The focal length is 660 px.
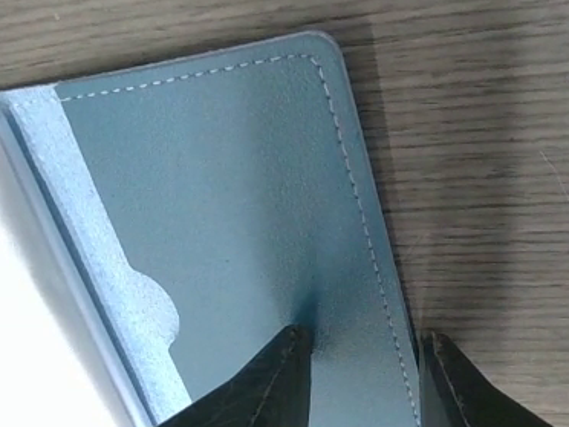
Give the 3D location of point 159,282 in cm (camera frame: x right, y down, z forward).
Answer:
(-2.8, 1.6, 15.6)

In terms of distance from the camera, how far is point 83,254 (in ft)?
0.52

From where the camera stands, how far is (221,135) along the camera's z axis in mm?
136

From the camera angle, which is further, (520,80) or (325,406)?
(325,406)

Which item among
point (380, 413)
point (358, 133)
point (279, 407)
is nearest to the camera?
point (279, 407)

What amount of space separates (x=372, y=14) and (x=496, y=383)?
8.5cm

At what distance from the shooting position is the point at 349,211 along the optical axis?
0.14 m

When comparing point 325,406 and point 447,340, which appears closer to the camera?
point 447,340

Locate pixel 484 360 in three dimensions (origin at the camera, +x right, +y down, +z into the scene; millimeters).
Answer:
(45, 33, 143)

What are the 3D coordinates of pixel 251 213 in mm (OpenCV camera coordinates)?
(-6, 0, 141)

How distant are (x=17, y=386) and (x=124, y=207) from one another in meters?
0.06

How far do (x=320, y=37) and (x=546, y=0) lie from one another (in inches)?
1.59

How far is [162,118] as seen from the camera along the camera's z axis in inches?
5.46

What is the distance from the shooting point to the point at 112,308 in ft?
0.54

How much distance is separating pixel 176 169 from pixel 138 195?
12 mm

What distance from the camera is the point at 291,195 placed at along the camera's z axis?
137mm

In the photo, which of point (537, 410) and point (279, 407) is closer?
point (279, 407)

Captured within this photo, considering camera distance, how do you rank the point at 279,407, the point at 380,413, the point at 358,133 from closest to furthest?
the point at 279,407
the point at 358,133
the point at 380,413

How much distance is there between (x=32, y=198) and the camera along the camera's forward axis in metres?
0.15

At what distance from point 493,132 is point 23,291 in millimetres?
111

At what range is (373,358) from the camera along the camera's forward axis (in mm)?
149

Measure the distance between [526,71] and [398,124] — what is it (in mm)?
26

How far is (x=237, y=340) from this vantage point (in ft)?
0.52
